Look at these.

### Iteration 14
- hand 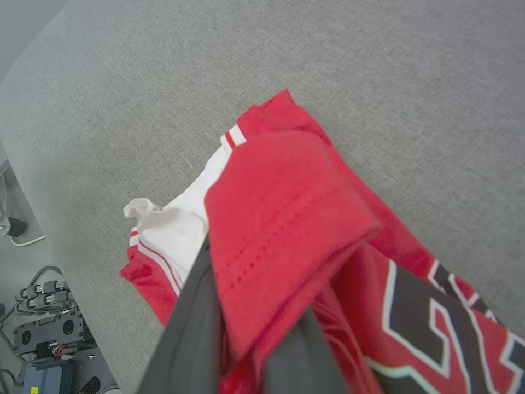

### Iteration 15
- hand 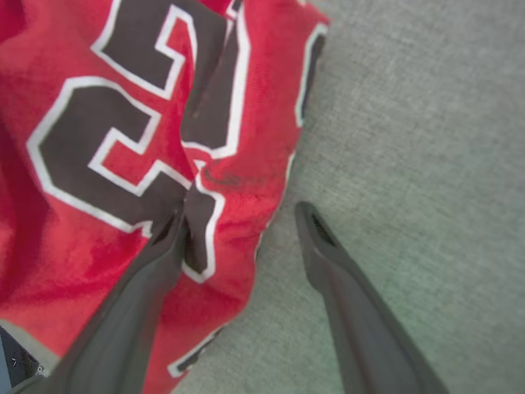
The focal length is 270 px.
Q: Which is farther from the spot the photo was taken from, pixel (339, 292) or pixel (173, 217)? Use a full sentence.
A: Between pixel (339, 292) and pixel (173, 217), the greater distance from the camera belongs to pixel (173, 217).
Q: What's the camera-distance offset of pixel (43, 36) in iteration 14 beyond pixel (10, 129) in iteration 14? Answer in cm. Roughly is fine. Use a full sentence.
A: Pixel (43, 36) in iteration 14 is farther from the camera than pixel (10, 129) in iteration 14 by 5 centimetres.
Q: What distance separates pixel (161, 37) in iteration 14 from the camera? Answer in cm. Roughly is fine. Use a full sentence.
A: Pixel (161, 37) in iteration 14 sits 28 centimetres from the camera.
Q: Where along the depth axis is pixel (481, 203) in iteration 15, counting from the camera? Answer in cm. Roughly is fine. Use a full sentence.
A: Judging by eye, pixel (481, 203) in iteration 15 is 9 centimetres from the camera.
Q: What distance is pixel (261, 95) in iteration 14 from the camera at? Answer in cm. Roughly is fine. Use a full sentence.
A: Relative to the camera, pixel (261, 95) in iteration 14 sits at a depth of 22 centimetres.
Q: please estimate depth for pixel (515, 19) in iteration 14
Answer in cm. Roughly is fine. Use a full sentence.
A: Along the camera's viewing axis, pixel (515, 19) in iteration 14 is 20 centimetres out.
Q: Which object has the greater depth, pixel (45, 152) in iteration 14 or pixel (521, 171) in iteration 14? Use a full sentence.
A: Seen from the camera, of pixel (45, 152) in iteration 14 and pixel (521, 171) in iteration 14 the further one is pixel (45, 152) in iteration 14.
